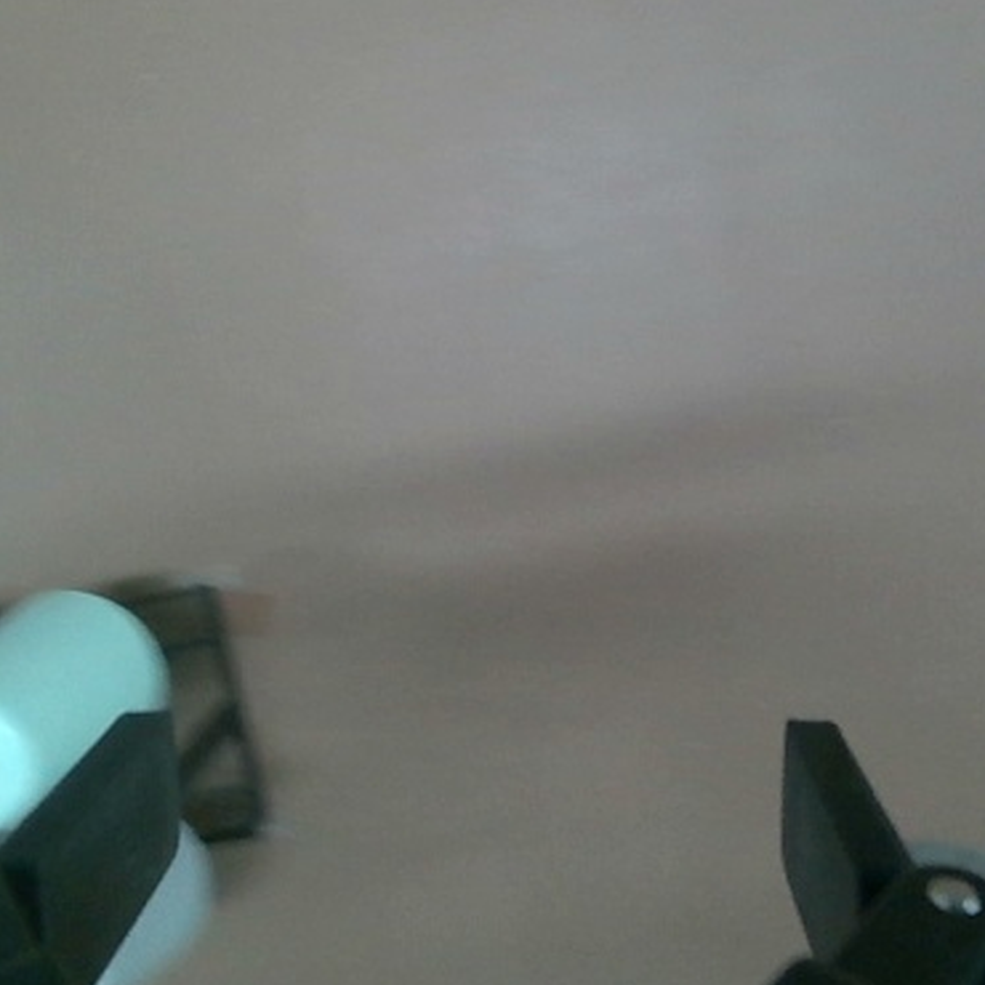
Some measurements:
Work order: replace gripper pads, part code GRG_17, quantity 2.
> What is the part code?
GRG_17
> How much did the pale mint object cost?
I can't tell its price from the photo.
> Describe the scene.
A plain, blurry grey-brown surface fills most of the view. Dark gripper parts show at the lower left and lower right. Pale mint rounded objects and a dark, frame-like item sit at the lower left.
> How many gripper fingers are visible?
Two gripper fingers are visible.
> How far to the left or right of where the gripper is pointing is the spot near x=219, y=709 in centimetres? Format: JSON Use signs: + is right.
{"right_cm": -15.6}
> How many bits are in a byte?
Eight bits
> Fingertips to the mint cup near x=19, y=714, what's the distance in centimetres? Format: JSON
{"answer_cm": 28.9}
